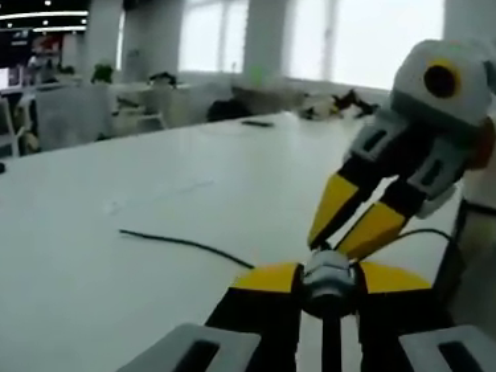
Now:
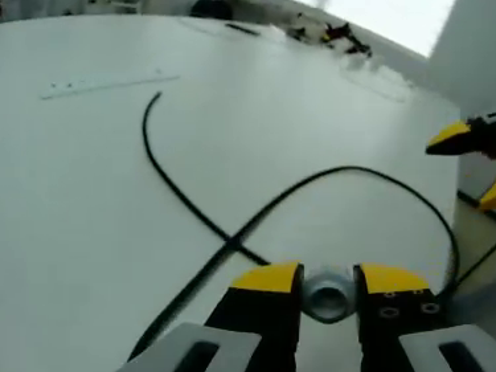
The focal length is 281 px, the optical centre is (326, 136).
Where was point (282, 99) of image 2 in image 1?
[296, 182]
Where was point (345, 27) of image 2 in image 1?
[351, 93]
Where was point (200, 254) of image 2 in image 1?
hidden
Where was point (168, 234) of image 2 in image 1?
[220, 288]
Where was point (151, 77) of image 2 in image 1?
[187, 187]
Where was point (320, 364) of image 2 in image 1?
[320, 353]
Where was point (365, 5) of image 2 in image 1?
[365, 66]
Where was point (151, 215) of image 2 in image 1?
[207, 278]
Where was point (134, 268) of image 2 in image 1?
[199, 308]
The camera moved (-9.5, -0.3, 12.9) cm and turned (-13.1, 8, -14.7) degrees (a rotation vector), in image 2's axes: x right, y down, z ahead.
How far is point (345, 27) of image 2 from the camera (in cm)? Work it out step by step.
Match in image 1: (351, 93)
Lens distortion: too large to triangulate
Estimated depth: about 177.8 cm
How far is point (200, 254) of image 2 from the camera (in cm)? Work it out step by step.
Match in image 1: hidden, so can't triangulate
Estimated depth: about 21.4 cm
